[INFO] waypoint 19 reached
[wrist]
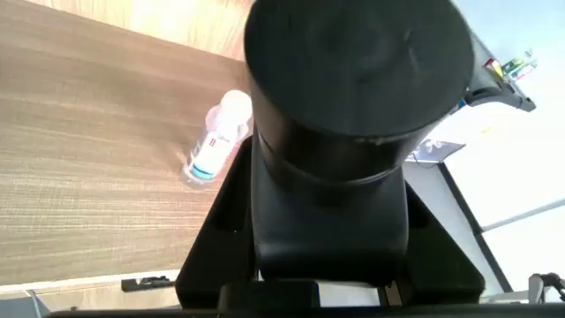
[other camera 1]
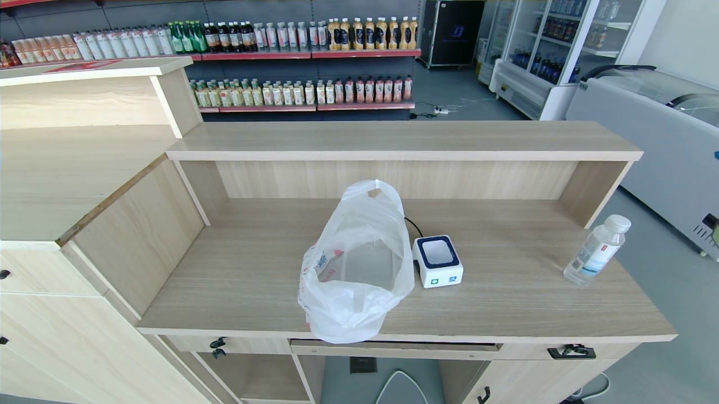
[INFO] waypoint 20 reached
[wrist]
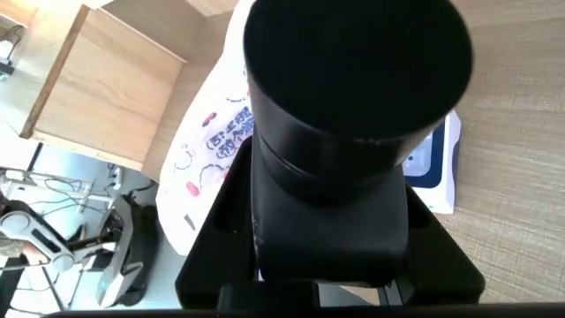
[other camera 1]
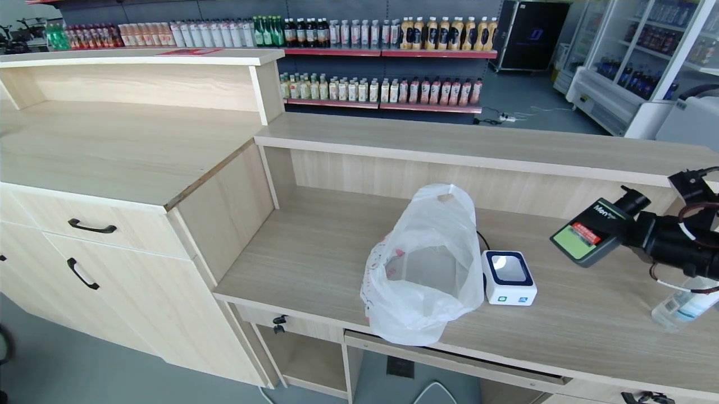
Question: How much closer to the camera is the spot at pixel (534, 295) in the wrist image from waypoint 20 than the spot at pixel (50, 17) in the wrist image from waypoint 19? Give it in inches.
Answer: 9.5

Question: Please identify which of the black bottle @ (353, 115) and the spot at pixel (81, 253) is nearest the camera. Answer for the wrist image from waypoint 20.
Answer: black bottle @ (353, 115)

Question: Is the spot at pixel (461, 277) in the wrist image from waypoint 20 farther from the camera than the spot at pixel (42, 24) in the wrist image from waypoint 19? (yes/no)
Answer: no

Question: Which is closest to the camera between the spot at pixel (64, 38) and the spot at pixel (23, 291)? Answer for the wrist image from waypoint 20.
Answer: spot at pixel (64, 38)

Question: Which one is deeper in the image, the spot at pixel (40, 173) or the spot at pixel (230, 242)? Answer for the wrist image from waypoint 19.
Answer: spot at pixel (40, 173)

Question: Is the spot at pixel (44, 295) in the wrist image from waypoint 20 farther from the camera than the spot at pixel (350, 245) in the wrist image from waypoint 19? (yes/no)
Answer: yes

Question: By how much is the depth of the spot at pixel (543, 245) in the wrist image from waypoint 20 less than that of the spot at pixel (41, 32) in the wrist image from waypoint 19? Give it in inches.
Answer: 8.4

